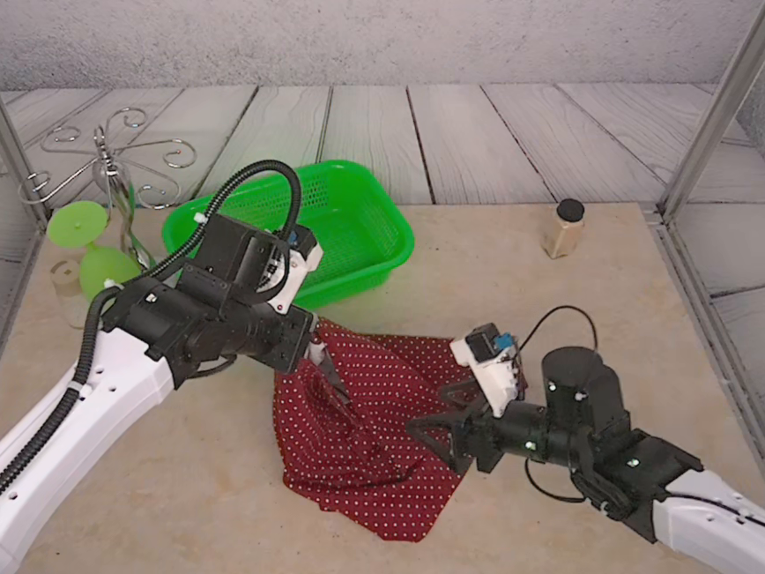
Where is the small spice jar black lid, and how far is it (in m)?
(560, 242), 1.124 m
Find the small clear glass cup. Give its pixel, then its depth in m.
(66, 280), 0.999 m
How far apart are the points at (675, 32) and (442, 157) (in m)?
0.402
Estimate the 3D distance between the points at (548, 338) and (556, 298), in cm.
8.1
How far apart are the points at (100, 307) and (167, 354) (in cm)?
7.3
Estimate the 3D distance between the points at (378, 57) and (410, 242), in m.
0.295
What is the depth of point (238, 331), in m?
0.619
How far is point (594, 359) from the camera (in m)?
0.639
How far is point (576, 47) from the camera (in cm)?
103.4
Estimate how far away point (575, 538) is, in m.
0.855
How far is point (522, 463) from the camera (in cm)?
91.7
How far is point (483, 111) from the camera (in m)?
1.119
